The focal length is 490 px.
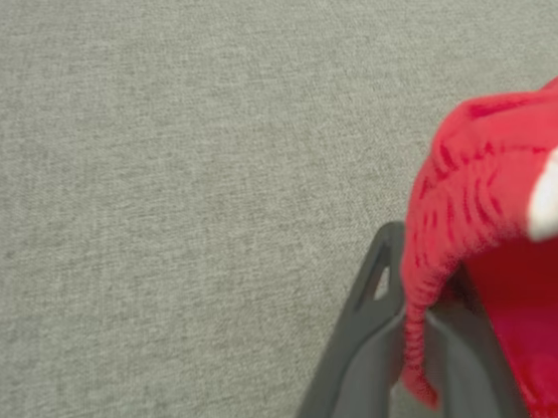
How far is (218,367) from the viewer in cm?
12.7

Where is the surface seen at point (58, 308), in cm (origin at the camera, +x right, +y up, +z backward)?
(-5.4, -2.5, -14.1)

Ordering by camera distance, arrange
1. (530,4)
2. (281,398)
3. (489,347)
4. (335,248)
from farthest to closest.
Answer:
(530,4)
(335,248)
(281,398)
(489,347)

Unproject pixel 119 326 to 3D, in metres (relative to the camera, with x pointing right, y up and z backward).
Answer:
(-0.039, -0.029, -0.136)

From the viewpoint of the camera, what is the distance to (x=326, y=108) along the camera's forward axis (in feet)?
0.601

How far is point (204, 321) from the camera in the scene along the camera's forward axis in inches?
5.30

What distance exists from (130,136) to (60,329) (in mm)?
69

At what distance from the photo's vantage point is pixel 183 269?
14.5 centimetres

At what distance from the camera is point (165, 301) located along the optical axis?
0.456 ft

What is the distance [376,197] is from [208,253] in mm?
53

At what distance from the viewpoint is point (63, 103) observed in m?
0.192

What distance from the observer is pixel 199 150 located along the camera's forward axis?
17.3 cm

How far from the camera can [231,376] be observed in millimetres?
126

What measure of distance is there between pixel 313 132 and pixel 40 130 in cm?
9.0

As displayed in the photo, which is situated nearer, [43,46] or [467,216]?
[467,216]

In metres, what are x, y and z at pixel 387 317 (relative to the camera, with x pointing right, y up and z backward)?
(0.017, -0.017, -0.076)

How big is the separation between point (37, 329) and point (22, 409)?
2.0 centimetres

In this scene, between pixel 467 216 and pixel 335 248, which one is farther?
pixel 335 248

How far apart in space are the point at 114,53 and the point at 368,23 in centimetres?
10.6

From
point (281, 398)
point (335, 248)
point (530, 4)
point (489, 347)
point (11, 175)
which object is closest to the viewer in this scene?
point (489, 347)

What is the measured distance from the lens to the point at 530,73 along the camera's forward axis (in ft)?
0.629

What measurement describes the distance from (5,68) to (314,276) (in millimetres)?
147
